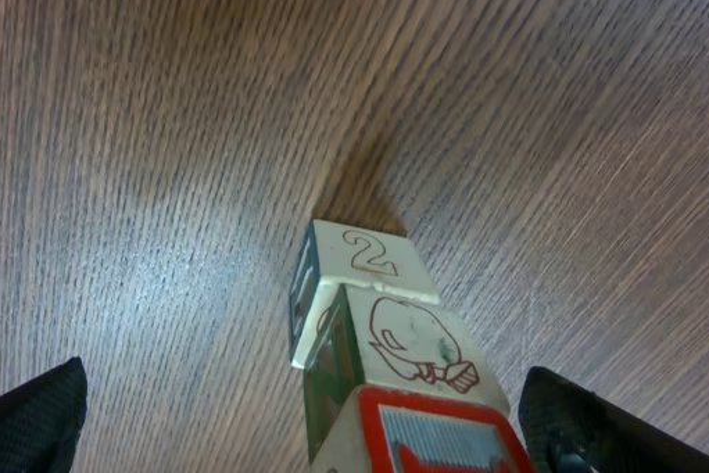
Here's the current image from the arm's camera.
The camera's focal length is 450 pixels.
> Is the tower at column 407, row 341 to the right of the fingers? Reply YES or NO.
YES
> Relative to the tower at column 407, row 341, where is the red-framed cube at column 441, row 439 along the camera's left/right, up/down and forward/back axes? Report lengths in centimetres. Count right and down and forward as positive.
(0, 1, -2)
